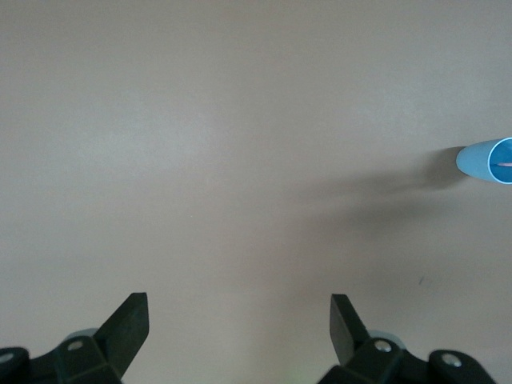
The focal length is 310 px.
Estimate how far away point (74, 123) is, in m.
0.607
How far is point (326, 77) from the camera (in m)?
0.597
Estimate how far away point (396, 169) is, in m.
0.622
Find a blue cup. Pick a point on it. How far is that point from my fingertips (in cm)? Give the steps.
Where the fingertips would meet: at (239, 312), depth: about 16.4 cm
Blue cup: at (486, 160), depth: about 52.5 cm
Ahead = object depth - fingertip depth = 52.5 - 16.4 = 36.1 cm
Right of the fingertips: about 40.0 cm
Down from the fingertips: about -12.2 cm
Straight-line distance = sqrt(ahead^2 + right^2 + down^2) = sqrt(36.1^2 + 40.0^2 + (-12.2)^2) = 55.2 cm
